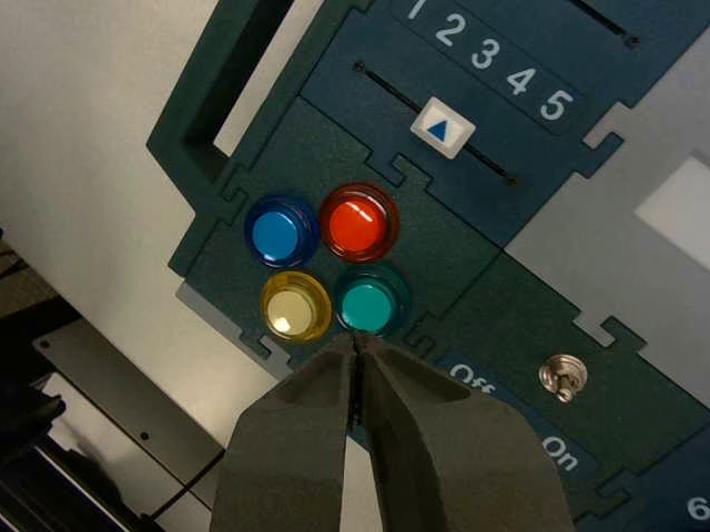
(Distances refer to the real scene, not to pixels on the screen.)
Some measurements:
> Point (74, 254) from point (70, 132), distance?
8.6 centimetres
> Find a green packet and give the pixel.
I can't see the green packet here.
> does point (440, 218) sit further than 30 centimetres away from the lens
No
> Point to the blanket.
I can't find the blanket in this picture.
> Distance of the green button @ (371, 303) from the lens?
19.0 centimetres
